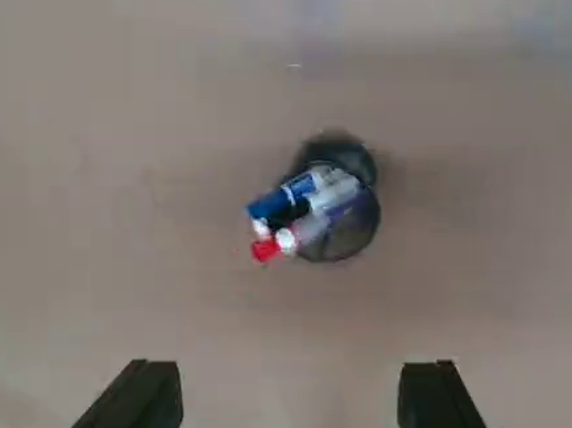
what is distance of the pen holder @ (x=342, y=227) to the camera
A. 44.2 cm
B. 71.6 cm
=> A. 44.2 cm
Does the camera see the surface at (x=128, y=210) at a greater distance than the red pen @ (x=265, y=246)?
A. Yes
B. No
=> A. Yes
what's the real distance the red pen @ (x=265, y=246) to the purple marker @ (x=285, y=204)
A. 2.0 cm
B. 3.9 cm
=> B. 3.9 cm
If you stretched a string from the pen holder @ (x=342, y=227) straight to the surface at (x=5, y=307), how long would it be?
A. 97.1 cm
B. 30.8 cm
C. 45.2 cm
D. 66.2 cm
=> C. 45.2 cm
Of the two, the surface at (x=268, y=112) and the purple marker @ (x=285, y=204), which is closest to the camera?
A. the surface at (x=268, y=112)
B. the purple marker @ (x=285, y=204)
=> B. the purple marker @ (x=285, y=204)
By what amount is the surface at (x=276, y=398) deeper than the surface at (x=139, y=91)?
A. 12.5 cm
B. 6.8 cm
=> A. 12.5 cm
Report the depth value at the surface at (x=226, y=45).
A. 85.9 cm
B. 47.2 cm
=> B. 47.2 cm
